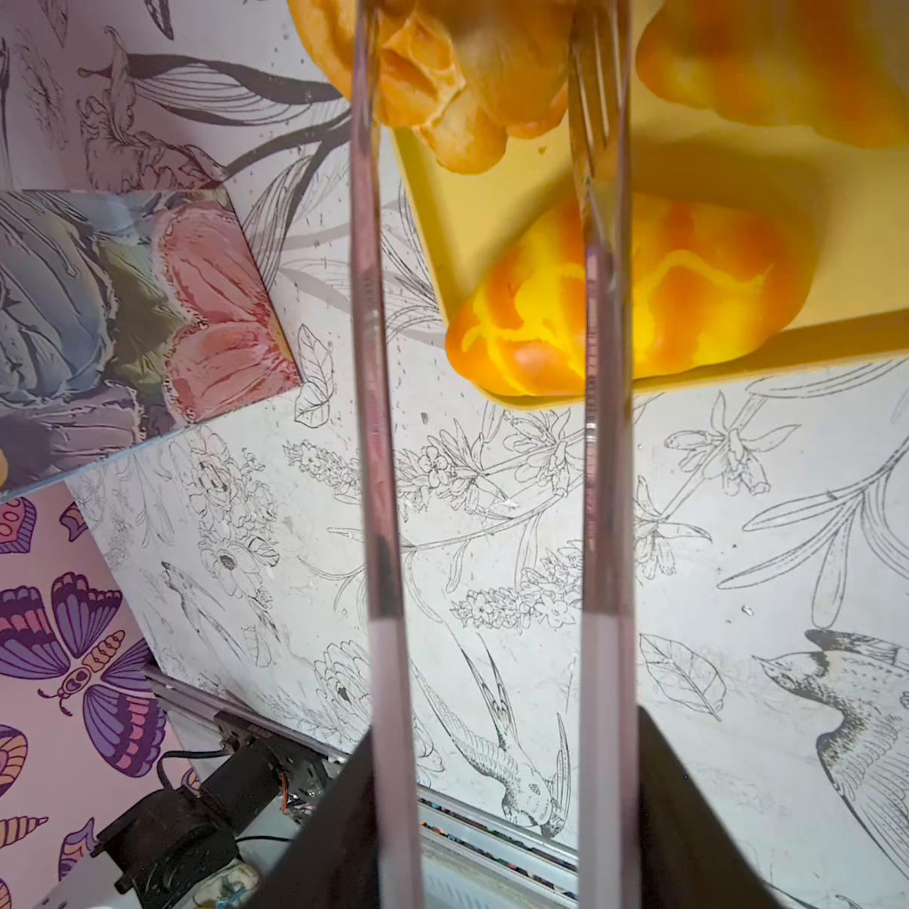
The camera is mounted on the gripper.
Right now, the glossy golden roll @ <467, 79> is 0.138 m from the gripper tips.
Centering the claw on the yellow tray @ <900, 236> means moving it 0.108 m to the right and 0.073 m up.
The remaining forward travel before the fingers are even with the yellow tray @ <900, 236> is 0.092 m.
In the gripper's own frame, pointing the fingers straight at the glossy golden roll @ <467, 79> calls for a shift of 0.012 m to the left and 0.107 m up.
